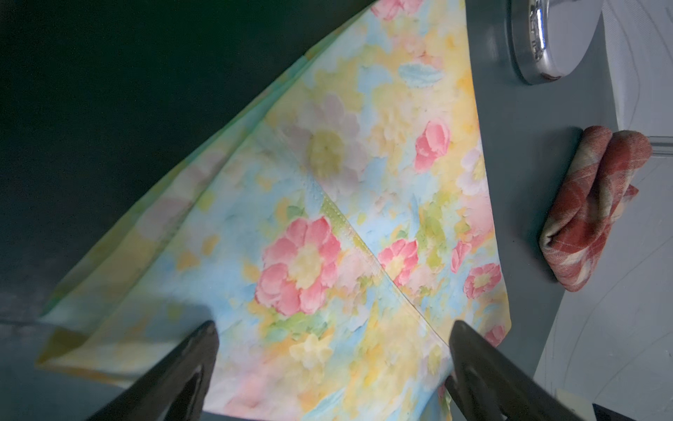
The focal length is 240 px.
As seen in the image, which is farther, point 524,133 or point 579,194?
point 579,194

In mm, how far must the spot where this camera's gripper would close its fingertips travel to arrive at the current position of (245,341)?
42

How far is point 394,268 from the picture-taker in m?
0.16

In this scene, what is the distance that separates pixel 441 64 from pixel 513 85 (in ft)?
0.45

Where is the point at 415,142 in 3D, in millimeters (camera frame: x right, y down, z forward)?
(49, -35, 142)

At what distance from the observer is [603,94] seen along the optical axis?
383 millimetres

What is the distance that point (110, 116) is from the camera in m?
0.08

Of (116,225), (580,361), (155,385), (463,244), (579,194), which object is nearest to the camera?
(155,385)

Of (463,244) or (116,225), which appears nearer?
(116,225)

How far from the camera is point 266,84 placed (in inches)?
4.18

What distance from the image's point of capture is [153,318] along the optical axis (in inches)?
3.39

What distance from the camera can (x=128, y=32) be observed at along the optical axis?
0.08 m

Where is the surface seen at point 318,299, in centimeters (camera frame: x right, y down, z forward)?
(-0.8, 4.8, 12.8)

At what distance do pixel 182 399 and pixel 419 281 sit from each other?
146 mm

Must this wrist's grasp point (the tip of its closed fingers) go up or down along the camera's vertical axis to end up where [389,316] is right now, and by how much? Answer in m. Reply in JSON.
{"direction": "down", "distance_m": 0.022}

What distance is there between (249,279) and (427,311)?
144mm

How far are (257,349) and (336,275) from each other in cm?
5.1

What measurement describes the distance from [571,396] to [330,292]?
72.9 cm

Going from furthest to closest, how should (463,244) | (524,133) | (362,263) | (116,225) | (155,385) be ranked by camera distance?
(524,133) > (463,244) > (362,263) > (116,225) > (155,385)

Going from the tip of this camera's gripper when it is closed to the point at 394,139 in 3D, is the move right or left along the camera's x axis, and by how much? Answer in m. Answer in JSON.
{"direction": "right", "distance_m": 0.035}

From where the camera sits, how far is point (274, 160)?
0.331 ft

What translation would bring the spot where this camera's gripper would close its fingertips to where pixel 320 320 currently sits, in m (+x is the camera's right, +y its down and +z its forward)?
(-0.008, 0.010, 0.036)

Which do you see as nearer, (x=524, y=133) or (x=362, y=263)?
(x=362, y=263)

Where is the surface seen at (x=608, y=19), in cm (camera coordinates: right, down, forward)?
(38.0, -23.9, 32.4)

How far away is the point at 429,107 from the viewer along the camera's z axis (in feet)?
0.47

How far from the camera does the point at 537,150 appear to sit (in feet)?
0.93

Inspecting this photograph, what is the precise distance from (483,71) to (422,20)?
96mm
